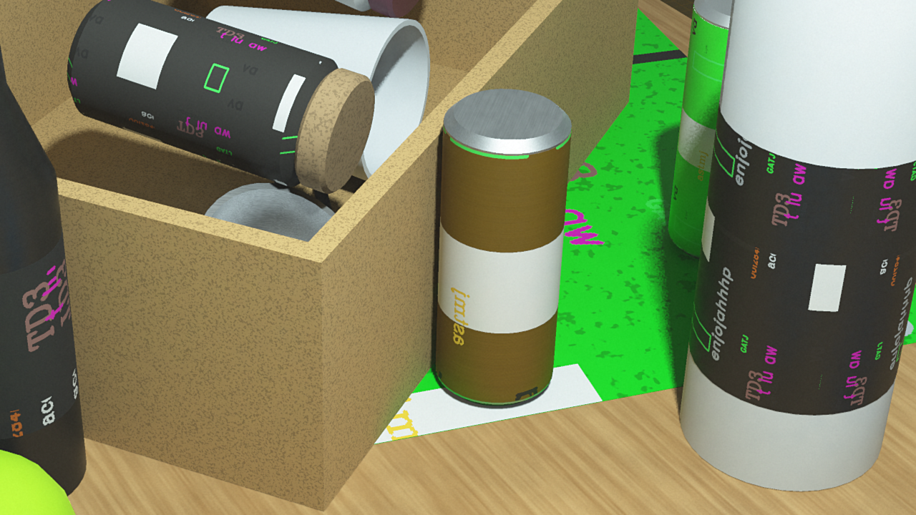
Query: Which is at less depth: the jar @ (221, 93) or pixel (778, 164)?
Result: pixel (778, 164)
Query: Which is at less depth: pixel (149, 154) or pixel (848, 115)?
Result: pixel (848, 115)
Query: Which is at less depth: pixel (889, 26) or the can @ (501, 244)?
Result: pixel (889, 26)
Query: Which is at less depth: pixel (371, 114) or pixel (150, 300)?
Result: pixel (150, 300)
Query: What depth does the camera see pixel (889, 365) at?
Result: 715 millimetres
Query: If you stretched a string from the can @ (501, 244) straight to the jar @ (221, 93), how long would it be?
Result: 149 millimetres
